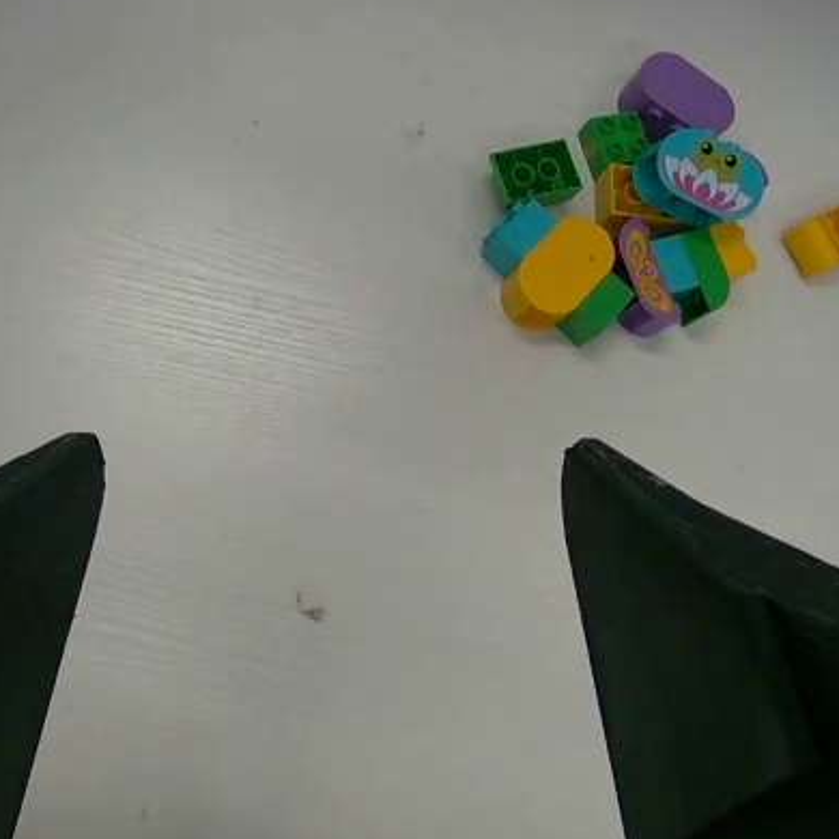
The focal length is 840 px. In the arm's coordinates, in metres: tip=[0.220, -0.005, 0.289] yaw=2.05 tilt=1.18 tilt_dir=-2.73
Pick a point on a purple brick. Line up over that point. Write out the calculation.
Purple brick: pixel (670, 91)
Where the gripper would land: (252, 550)
Offset right in the image ≈ 0.228 m
Offset up in the image ≈ 0.263 m
Image right, in the arm's axes = (cos(yaw), sin(yaw)) = (cos(2.05), sin(2.05)) = (-0.461, 0.887)
Image up, in the arm's axes = (-sin(yaw), cos(yaw)) = (-0.887, -0.461)
Move = offset right · image right + offset up · image up = 0.228 · (-0.461, 0.887) + 0.263 · (-0.887, -0.461) = (-0.338, 0.081) m
Goal = tip + move = (0.220, -0.005) + (-0.338, 0.081) = (-0.118, 0.076) m
Length of the move = √((-0.338)² + 0.081²) = 0.348 m
Lined up already (within 0.02 m)? 0.348 ≥ 0.02, so no
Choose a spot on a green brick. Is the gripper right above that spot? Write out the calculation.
Green brick: pixel (530, 173)
Where the gripper would land: (252, 550)
Offset right in the image ≈ 0.143 m
Offset up in the image ≈ 0.206 m
Image right, in the arm's axes = (cos(yaw), sin(yaw)) = (cos(2.05), sin(2.05)) = (-0.461, 0.887)
Image up, in the arm's axes = (-sin(yaw), cos(yaw)) = (-0.887, -0.461)
Move = offset right · image right + offset up · image up = 0.143 · (-0.461, 0.887) + 0.206 · (-0.887, -0.461) = (-0.249, 0.032) m
Goal = tip + move = (0.220, -0.005) + (-0.249, 0.032) = (-0.029, 0.027) m
Length of the move = √((-0.249)² + 0.032²) = 0.251 m
Lined up (within 0.02 m)? 0.251 ≥ 0.02, so no
